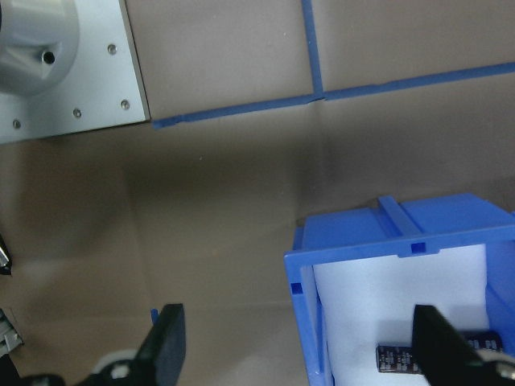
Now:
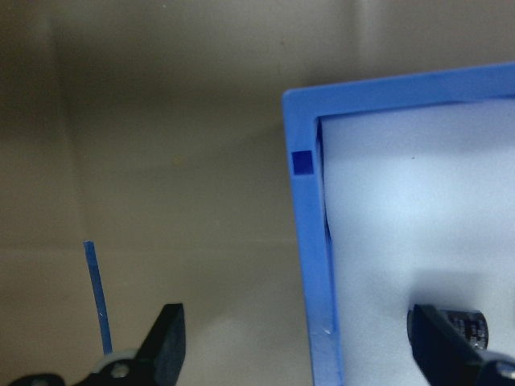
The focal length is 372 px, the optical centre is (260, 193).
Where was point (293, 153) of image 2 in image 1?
[291, 284]
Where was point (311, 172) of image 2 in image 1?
[302, 293]
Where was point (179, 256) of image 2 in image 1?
[218, 316]
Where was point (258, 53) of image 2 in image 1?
[265, 184]
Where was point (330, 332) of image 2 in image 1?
[318, 373]
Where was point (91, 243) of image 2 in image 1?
[155, 310]
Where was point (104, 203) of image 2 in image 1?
[164, 282]
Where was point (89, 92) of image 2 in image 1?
[152, 211]
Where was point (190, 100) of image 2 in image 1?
[221, 213]
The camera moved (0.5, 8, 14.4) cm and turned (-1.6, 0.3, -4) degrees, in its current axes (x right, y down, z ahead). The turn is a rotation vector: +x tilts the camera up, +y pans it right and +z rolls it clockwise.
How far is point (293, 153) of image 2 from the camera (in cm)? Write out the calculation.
Same point in image 1: (291, 284)
Lens distortion: small
Without the rotation = (291, 284) rotated by (1.6, -0.3, 4) degrees = (283, 275)
Shift in y = 275 − 153 = 122 px
Pixels from centre = 275 − 193 = 82 px
Depth = (focal length × move down − pixels from centre × move ahead) ÷ shift = (372 × 8 − 82 × 14.4) ÷ 122 = (2976 − 1180.8) ÷ 122 = 1795.2 ÷ 122 = 14.7 cm
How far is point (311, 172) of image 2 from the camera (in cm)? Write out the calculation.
Same point in image 1: (302, 293)
Lens distortion: small
Without the rotation = (302, 293) rotated by (1.6, -0.3, 4) degrees = (293, 284)
Shift in y = 284 − 172 = 112 px
Pixels from centre = 284 − 193 = 91 px
Depth = (focal length × move down − pixels from centre × move ahead) ÷ shift = (372 × 8 − 91 × 14.4) ÷ 112 = (2976 − 1310.4) ÷ 112 = 1665.6 ÷ 112 = 14.9 cm
